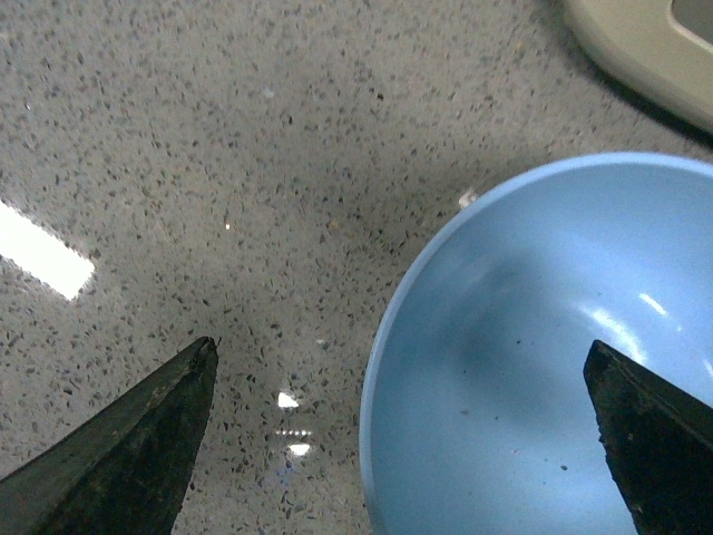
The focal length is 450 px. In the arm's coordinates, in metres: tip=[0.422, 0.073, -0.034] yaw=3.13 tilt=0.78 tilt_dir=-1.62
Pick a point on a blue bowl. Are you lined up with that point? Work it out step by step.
Blue bowl: pixel (591, 247)
Where the gripper would land if lowered straight down: (400, 354)
Error right in the picture ≈ 0.064 m
Error up in the picture ≈ 0.036 m
Picture right, in the arm's axes = (cos(yaw), sin(yaw)) = (cos(3.13), sin(3.13)) = (-1.000, 0.012)
Picture up, in the arm's axes = (-sin(yaw), cos(yaw)) = (-0.012, -1.000)
Move = error right · picture right + error up · picture up = 0.064 · (-1.000, 0.012) + 0.036 · (-0.012, -1.000) = (-0.064, -0.035) m
Target = tip + move = (0.422, 0.073) + (-0.064, -0.035) = (0.358, 0.038) m
Distance to move = √((-0.064)² + (-0.035)²) = 0.073 m
Lined up (within 0.02 m)? 0.073 ≥ 0.02, so no
